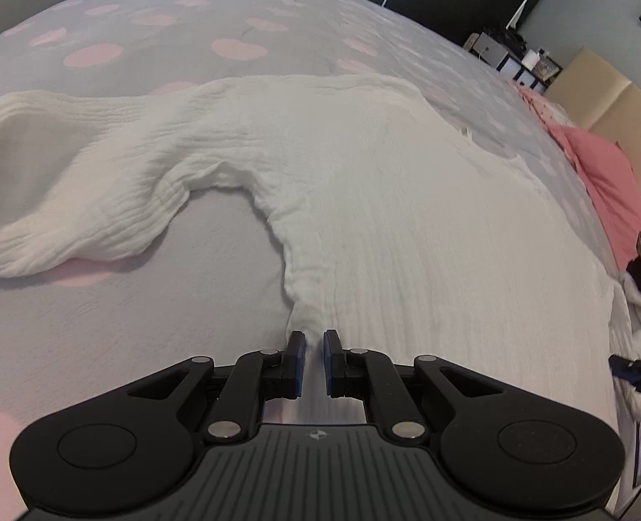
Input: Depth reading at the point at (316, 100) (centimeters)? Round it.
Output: 28 cm
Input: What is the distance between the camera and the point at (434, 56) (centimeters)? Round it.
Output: 69 cm
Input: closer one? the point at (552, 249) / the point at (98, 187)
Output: the point at (98, 187)
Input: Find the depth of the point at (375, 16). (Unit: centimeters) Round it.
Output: 76 cm
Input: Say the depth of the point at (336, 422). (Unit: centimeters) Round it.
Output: 14 cm
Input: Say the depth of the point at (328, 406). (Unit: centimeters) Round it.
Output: 14 cm
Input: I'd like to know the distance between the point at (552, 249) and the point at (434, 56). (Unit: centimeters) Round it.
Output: 66 cm
